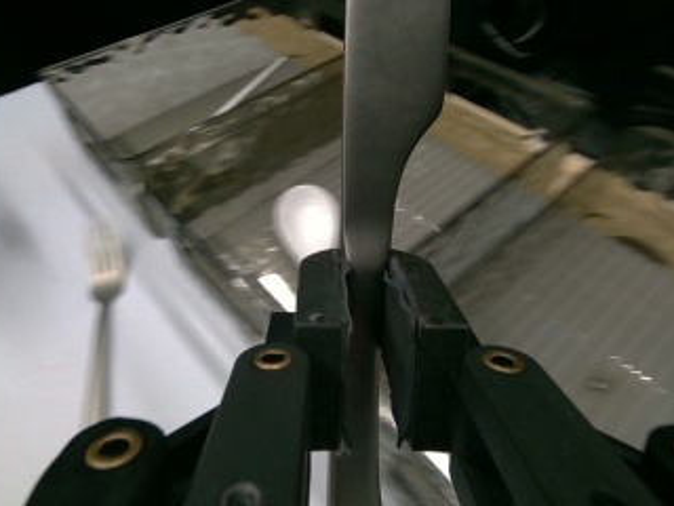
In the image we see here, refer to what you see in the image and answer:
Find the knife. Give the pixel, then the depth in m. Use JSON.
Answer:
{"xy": [388, 127], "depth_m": 0.087}

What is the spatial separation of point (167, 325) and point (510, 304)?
22.2cm

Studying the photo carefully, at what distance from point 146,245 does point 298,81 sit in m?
0.17

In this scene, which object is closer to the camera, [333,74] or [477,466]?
[477,466]

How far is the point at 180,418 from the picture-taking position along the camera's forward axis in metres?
0.25

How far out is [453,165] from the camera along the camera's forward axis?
38.9cm

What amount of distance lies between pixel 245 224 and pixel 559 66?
64.59 inches

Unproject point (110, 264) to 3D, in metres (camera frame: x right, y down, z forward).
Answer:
(-0.165, 0.008, 0.325)

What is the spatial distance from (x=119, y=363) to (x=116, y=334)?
0.073 ft

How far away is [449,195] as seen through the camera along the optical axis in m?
0.37

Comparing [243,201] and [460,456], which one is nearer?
[460,456]

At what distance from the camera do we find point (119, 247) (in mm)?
337

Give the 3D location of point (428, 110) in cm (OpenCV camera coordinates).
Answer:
(1.7, -2.7, 8.7)

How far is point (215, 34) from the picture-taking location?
43.8cm

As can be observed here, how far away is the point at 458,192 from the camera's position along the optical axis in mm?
367

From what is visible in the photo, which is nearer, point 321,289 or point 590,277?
point 321,289

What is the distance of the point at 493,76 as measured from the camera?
35.2 centimetres

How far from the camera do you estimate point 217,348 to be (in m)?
0.28
